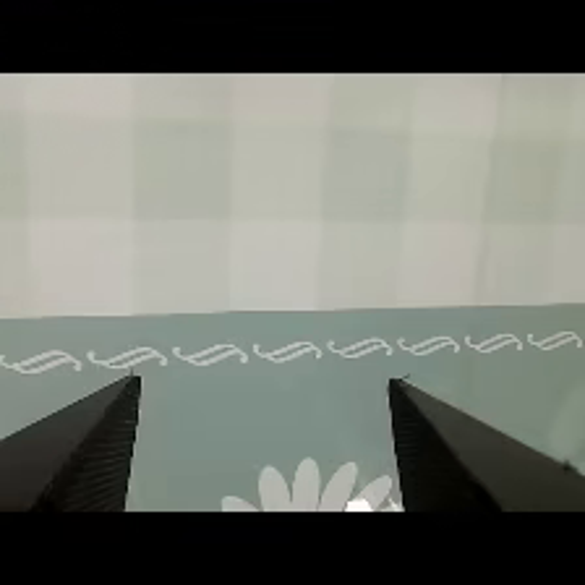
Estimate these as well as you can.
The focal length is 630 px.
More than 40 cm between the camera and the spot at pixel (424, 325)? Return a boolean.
false
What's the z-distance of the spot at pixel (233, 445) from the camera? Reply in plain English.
28.2 cm from the camera.
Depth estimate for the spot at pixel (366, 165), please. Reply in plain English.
26.1 cm, roughly.
